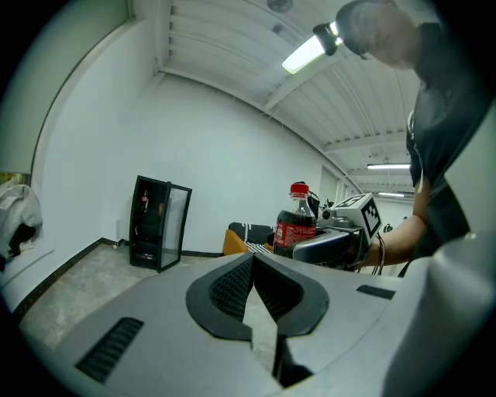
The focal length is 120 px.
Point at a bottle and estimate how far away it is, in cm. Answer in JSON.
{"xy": [297, 222], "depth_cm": 15.5}
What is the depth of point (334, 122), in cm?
168.3
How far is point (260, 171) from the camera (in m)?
1.98
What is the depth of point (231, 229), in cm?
177.0
